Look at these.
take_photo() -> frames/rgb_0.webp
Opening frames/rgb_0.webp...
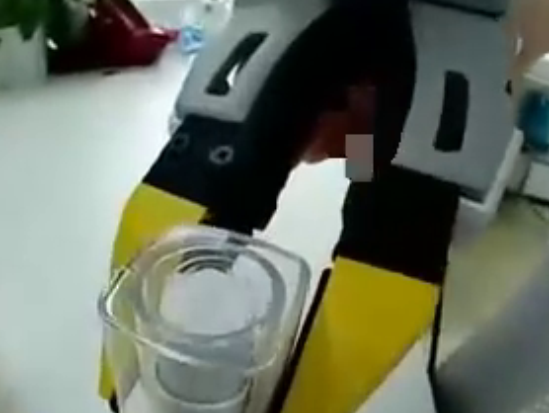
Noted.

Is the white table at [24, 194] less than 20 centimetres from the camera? no
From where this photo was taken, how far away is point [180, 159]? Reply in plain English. 10 centimetres, roughly.
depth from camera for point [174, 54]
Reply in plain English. About 100 centimetres from the camera.
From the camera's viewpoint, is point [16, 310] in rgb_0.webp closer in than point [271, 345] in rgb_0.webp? no
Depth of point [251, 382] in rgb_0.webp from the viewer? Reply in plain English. Close to 6 centimetres.
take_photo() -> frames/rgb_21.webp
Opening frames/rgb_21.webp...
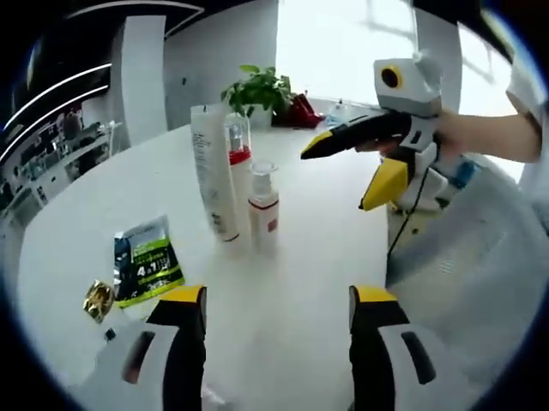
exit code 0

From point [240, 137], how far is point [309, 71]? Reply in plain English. Roughly 233 centimetres.
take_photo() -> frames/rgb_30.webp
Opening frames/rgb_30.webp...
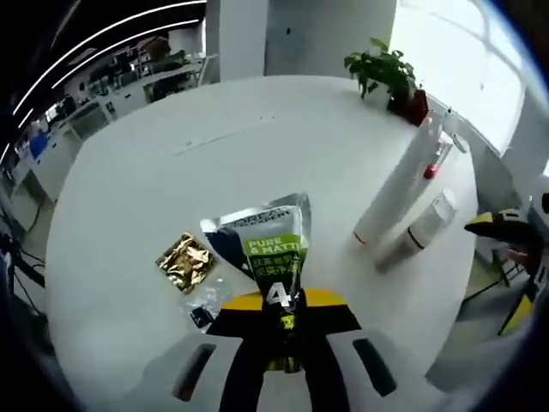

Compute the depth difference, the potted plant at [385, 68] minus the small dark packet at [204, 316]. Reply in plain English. The potted plant at [385, 68] is 36 centimetres farther back.
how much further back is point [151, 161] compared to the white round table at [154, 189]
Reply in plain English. Approximately 5 centimetres.
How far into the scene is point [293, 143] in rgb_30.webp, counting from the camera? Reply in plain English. About 37 centimetres from the camera.
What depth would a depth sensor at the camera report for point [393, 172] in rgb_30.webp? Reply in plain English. Estimated at 13 centimetres.
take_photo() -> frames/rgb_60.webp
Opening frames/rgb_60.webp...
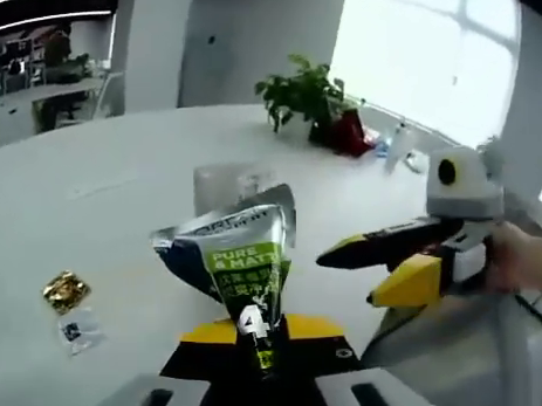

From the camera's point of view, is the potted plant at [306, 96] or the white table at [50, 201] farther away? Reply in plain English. That's the potted plant.
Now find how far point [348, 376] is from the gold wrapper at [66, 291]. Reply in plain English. About 37 centimetres, straight-line.
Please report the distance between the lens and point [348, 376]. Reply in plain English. It's roughly 6 centimetres from the lens.
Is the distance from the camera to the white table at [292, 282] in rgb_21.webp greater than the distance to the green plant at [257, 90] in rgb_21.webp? no
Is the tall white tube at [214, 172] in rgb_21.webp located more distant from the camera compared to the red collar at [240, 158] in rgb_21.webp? no
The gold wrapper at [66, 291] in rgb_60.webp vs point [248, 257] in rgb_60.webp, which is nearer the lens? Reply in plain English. Going with point [248, 257] in rgb_60.webp.
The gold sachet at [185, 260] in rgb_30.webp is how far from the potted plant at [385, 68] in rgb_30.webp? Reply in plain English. Close to 94 centimetres.
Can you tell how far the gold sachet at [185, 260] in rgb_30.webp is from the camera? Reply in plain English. Close to 20 centimetres.
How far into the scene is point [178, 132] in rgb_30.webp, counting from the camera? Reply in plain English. The depth is 40 centimetres.
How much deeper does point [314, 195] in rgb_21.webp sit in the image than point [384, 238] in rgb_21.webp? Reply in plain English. My estimate is 10 centimetres.
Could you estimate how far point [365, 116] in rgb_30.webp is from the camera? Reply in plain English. Approximately 55 centimetres.
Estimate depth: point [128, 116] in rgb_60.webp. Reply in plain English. The camera is 94 centimetres from point [128, 116] in rgb_60.webp.
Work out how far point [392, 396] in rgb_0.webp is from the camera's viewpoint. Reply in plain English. It's 19 centimetres away.
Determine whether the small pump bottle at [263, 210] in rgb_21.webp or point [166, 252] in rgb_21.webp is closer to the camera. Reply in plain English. That's the small pump bottle at [263, 210] in rgb_21.webp.
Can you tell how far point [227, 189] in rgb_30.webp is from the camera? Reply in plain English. About 28 centimetres from the camera.
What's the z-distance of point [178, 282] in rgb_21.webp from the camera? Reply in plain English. 19 centimetres or so.
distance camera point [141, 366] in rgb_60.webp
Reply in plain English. The depth is 21 centimetres.
